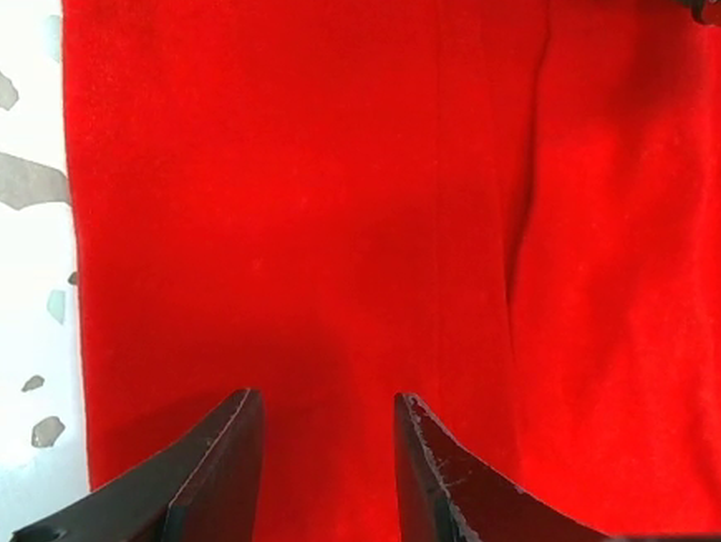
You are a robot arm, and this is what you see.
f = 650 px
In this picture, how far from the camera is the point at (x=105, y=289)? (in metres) The camera is 0.156 m from the point at (x=105, y=289).
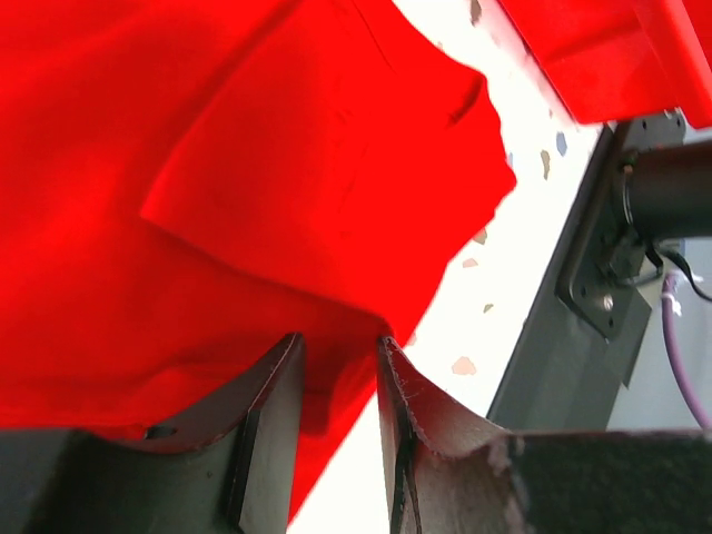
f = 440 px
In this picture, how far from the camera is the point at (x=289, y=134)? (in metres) The camera is 0.167 m from the point at (x=289, y=134).
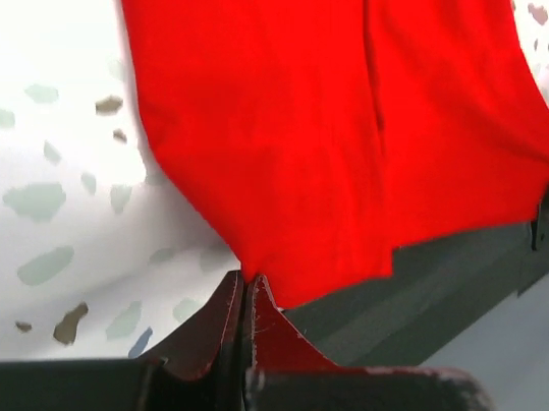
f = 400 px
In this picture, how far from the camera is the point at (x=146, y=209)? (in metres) The camera is 0.169 m from the point at (x=146, y=209).
